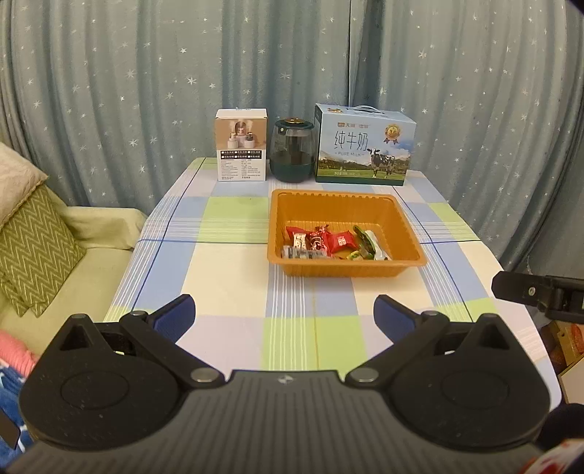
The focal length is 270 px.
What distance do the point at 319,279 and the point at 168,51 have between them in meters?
0.835

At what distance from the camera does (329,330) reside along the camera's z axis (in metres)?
0.388

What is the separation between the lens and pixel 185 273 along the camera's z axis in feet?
1.525

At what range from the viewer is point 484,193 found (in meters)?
1.049

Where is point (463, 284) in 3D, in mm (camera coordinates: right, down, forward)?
(361, 110, 456)

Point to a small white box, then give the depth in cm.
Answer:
(241, 150), 69.2 cm

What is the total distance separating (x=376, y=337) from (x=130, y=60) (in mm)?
1036

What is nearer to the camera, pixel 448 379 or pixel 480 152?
pixel 448 379

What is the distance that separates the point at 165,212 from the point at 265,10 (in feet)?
2.190

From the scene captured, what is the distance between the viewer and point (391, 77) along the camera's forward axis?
733mm

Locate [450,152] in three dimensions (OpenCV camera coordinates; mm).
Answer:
(648, -303, 893)

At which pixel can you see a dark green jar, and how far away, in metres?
[292, 151], 0.697 metres

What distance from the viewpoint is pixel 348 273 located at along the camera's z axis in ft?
1.515

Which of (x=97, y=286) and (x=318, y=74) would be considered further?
(x=97, y=286)

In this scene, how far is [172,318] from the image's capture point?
108 mm

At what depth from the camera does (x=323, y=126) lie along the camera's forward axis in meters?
0.665

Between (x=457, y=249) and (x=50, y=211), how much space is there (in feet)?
4.414

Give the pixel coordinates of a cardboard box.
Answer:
(566,343)

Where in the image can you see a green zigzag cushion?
[33,248]

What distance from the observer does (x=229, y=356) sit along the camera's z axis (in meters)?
0.345

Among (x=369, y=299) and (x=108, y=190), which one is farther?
(x=108, y=190)

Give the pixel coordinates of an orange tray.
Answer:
(347, 270)

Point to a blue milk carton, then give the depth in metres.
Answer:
[365,146], 0.696 metres
